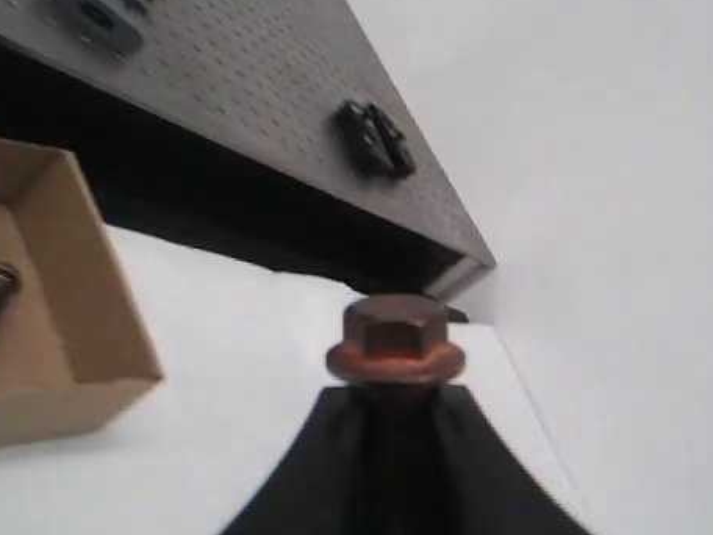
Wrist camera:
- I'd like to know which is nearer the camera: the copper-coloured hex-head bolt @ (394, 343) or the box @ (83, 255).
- Going with the copper-coloured hex-head bolt.
